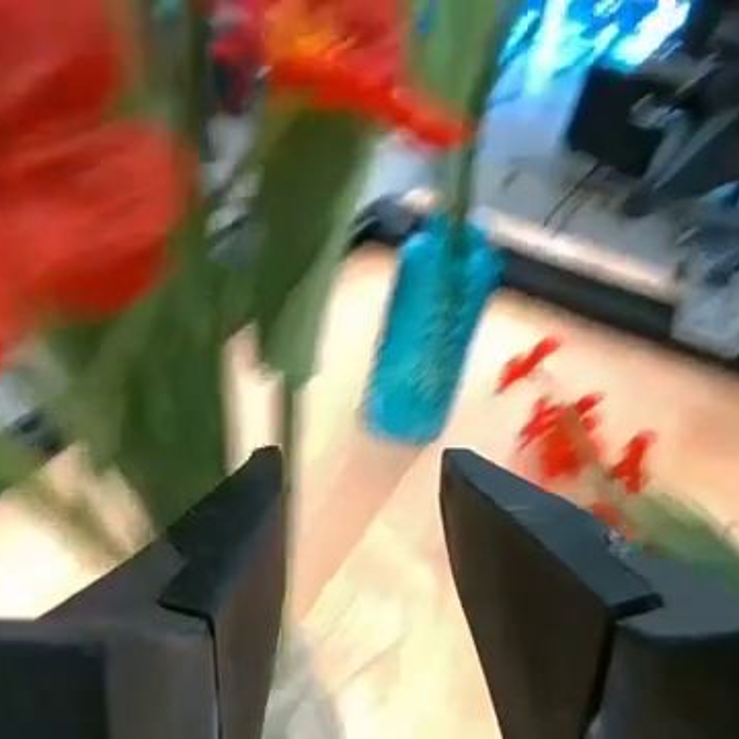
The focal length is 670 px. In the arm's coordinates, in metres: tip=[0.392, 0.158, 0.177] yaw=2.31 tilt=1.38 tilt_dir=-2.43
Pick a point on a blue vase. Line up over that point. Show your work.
Blue vase: pixel (428, 335)
Spot straight below the gripper: below the picture
Gap right in the picture: about 0.070 m
Gap up in the picture: about 0.238 m
Picture right, in the arm's axes = (cos(yaw), sin(yaw)) = (cos(2.31), sin(2.31)) = (-0.674, 0.739)
Picture up, in the arm's axes = (-sin(yaw), cos(yaw)) = (-0.739, -0.674)
Move = gap right * picture right + gap up * picture up = 0.070 * (-0.674, 0.739) + 0.238 * (-0.739, -0.674) = (-0.223, -0.109) m
Target = tip + move = (0.392, 0.158) + (-0.223, -0.109) = (0.169, 0.049) m
Length of the move = sqrt((-0.223)^2 + (-0.109)^2) = 0.248 m
Lined up already (within 0.02 m)? 0.248 >= 0.02, so no
